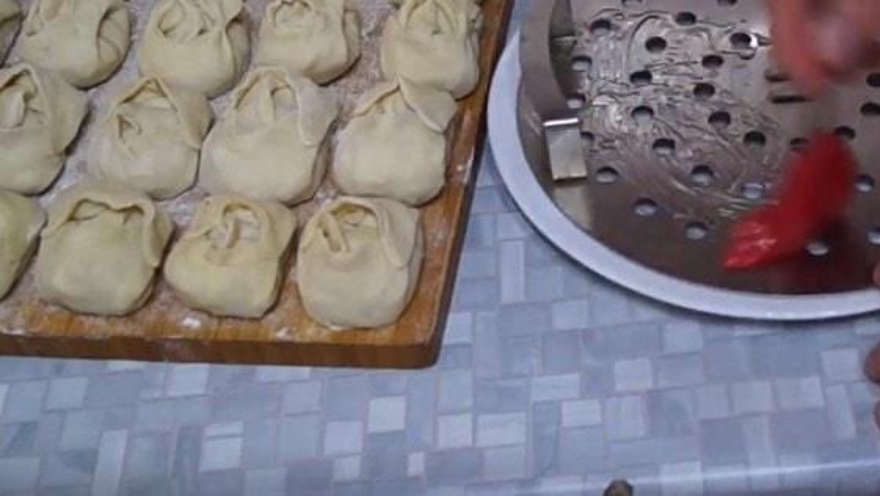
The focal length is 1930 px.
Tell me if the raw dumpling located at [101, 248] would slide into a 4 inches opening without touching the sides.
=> yes
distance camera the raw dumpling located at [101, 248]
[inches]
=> 34 inches
